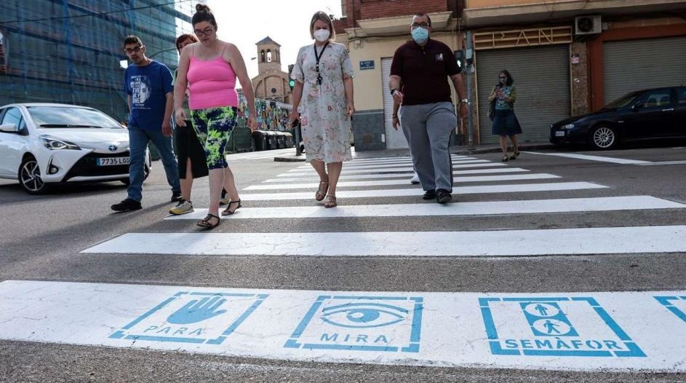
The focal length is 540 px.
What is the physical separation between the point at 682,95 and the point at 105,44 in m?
31.0

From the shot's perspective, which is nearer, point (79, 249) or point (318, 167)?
point (79, 249)

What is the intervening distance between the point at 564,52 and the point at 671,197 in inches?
626

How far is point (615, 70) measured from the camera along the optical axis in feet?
62.1

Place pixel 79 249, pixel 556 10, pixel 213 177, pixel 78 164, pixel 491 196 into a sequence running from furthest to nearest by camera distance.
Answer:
pixel 556 10
pixel 78 164
pixel 491 196
pixel 213 177
pixel 79 249

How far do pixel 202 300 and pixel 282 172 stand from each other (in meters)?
7.77

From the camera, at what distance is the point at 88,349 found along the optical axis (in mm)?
2117

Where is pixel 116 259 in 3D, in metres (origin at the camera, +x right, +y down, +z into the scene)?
(-1.48, 0.44, 3.54)

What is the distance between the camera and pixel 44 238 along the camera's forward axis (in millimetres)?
4422

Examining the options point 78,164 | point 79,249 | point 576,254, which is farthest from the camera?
point 78,164

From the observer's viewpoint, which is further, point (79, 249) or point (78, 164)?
point (78, 164)

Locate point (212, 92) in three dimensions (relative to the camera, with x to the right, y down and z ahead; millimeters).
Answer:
(-1120, -849, 4645)

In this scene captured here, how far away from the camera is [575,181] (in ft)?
20.6

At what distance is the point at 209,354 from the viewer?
202 cm

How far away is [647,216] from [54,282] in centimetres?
405

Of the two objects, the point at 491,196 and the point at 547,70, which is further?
the point at 547,70

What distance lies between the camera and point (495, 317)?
88.5 inches

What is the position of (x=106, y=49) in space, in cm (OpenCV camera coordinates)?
(-1445, -869, 3319)

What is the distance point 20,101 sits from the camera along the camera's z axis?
2795 cm

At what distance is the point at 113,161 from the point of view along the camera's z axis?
8102 millimetres

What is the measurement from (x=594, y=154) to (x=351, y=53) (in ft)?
35.9

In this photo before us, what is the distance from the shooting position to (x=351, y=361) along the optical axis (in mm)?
1913

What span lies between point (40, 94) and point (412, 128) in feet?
96.9
